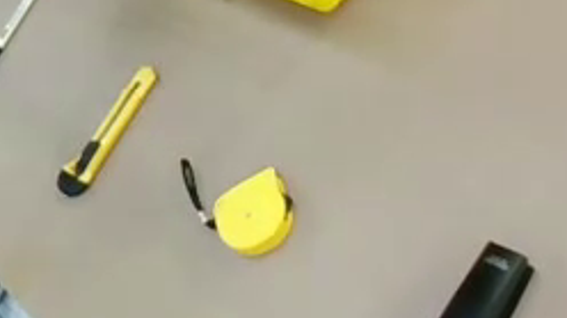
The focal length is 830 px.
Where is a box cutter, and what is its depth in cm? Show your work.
Position in the image: (108, 133)
Edge pixels: (63, 193), (157, 72)
Apparent span = √((157 − 63)² + (193 − 72)²) = 153 px
Physical span ≈ 14.4 cm
Depth = focal length × physical span / apparent span = 830 × 14.4 / 153 = 78.1 cm
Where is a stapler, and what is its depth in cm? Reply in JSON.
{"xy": [474, 314], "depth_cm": 49.7}
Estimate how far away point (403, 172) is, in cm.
61.2
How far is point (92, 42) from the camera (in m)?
0.864
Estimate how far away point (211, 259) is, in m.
0.670
